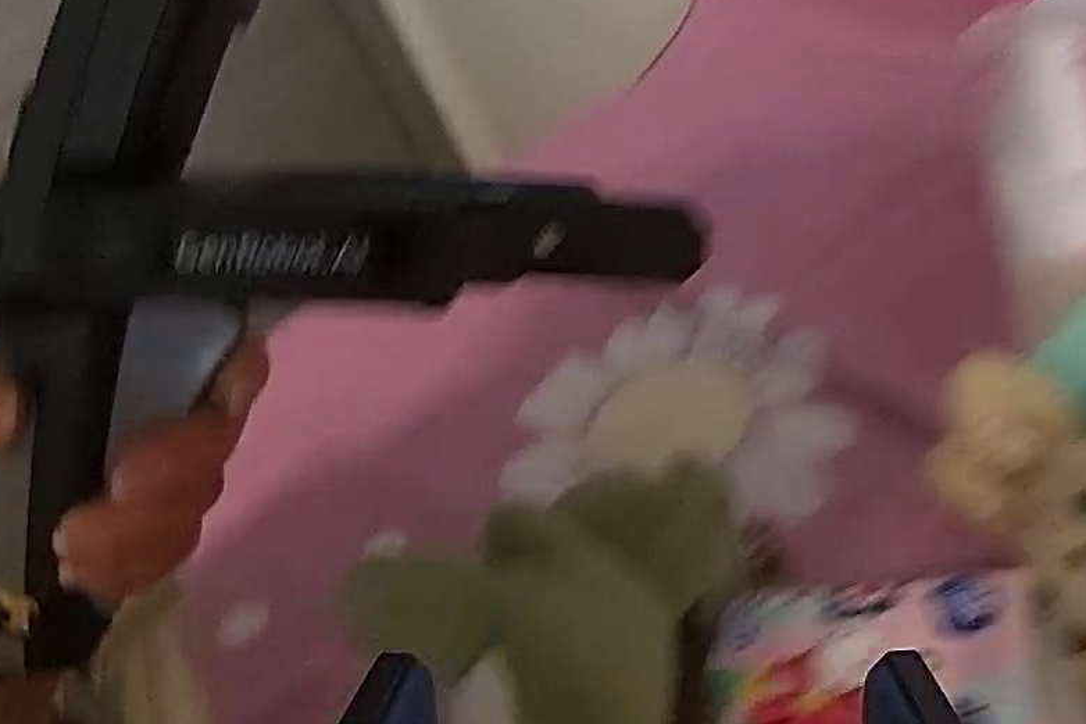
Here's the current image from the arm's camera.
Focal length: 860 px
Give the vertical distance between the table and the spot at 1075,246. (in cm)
5.9 centimeters.
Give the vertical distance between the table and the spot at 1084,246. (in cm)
5.9 centimeters.
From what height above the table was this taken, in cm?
20.2 centimeters.
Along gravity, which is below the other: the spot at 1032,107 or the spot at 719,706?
The spot at 719,706.
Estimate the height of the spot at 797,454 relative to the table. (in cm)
0.0 centimeters.
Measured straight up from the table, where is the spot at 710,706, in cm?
3.8 centimeters.
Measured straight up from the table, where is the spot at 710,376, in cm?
0.0 centimeters.
